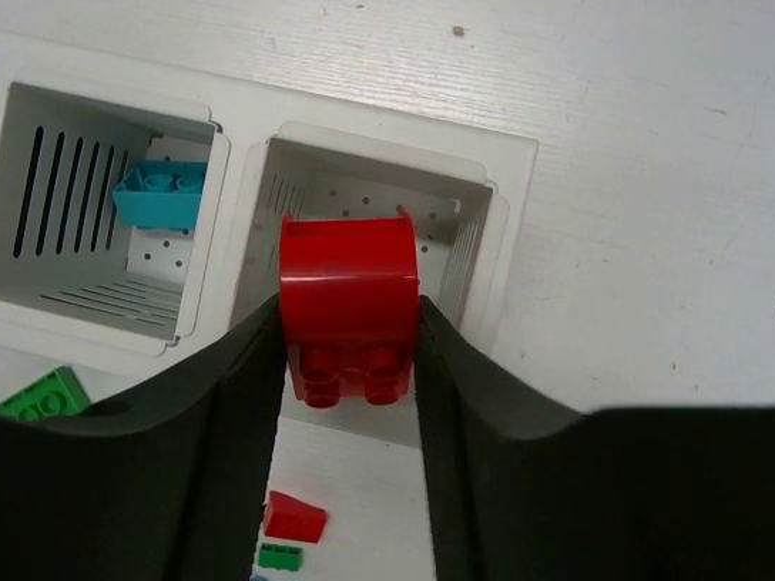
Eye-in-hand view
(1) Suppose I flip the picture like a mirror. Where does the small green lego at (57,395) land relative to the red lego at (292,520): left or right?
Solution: Right
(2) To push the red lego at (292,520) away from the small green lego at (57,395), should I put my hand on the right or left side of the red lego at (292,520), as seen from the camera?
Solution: Left
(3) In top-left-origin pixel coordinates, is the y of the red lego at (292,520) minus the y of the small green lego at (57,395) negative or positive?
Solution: Positive
